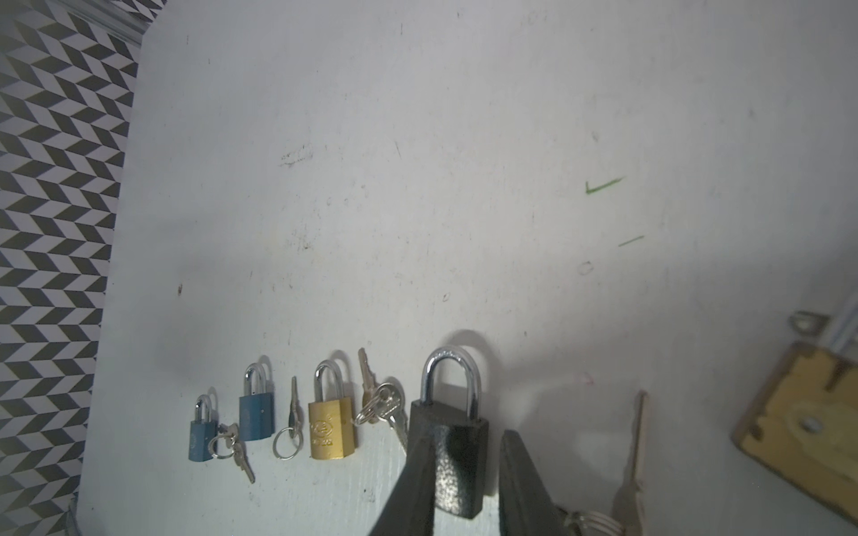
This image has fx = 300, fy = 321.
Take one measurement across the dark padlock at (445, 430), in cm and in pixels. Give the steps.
Actual size ~ 2.9 cm
Opposite edges: (409, 428), (488, 433)
Size in pixels = sqrt((488 - 409)**2 + (433 - 428)**2) = 79 px
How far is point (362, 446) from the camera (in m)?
0.140
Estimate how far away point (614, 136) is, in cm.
9.3
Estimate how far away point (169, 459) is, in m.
0.267
